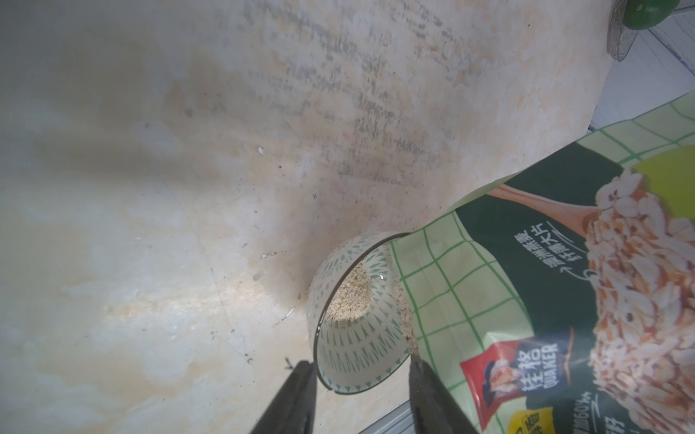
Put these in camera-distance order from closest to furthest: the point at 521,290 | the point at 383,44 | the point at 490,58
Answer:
the point at 521,290, the point at 383,44, the point at 490,58

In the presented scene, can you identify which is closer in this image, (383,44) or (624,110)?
(383,44)

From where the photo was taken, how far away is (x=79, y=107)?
9.9cm

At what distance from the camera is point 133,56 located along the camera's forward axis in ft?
0.341

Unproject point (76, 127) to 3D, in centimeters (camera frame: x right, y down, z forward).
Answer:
(-11.5, -4.0, 10.0)

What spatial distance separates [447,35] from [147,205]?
0.813 ft

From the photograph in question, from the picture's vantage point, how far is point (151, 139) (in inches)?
4.54

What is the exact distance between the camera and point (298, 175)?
0.165 meters

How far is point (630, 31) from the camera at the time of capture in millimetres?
439

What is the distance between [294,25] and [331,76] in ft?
0.105

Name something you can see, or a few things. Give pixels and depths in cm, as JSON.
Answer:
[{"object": "bowl", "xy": [353, 347], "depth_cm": 20.1}]

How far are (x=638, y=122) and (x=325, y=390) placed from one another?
0.974ft

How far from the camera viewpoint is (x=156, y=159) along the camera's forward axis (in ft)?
0.388

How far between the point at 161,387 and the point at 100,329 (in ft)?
0.171

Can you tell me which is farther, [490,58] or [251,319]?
[490,58]

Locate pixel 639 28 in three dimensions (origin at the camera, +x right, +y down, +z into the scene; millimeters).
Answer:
(488, -327, 418)

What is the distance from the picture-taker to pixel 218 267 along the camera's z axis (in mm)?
151

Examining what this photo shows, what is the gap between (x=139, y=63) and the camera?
4.16 inches
